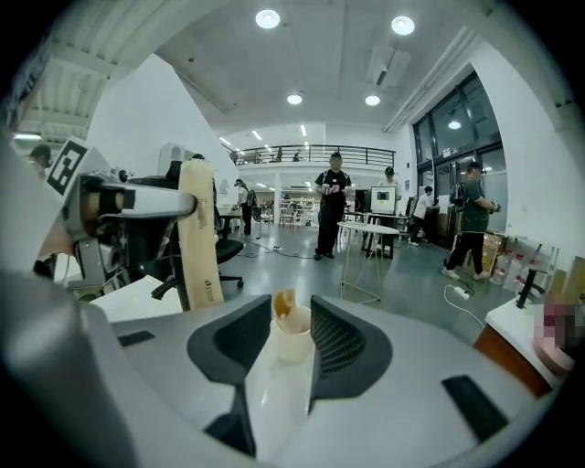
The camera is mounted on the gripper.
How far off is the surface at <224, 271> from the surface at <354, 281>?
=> The distance is about 1.55 metres.
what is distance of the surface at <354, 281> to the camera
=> It's roughly 1.45 metres from the lens.
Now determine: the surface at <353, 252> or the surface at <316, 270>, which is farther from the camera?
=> It's the surface at <353, 252>.
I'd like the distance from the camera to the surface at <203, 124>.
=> Estimated at 2.62 metres.
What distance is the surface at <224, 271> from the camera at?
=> Somewhere near 1.55 metres.
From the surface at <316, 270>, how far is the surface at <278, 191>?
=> Roughly 4.56 metres.
